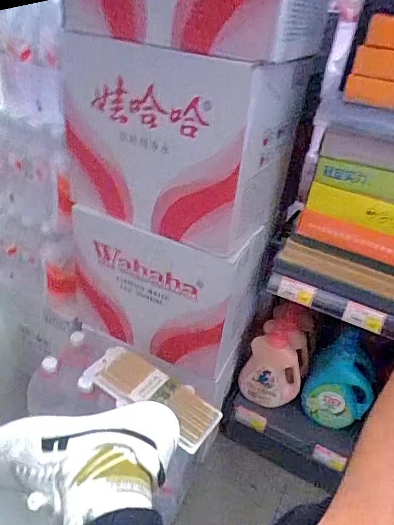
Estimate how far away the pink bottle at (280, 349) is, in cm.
101.0
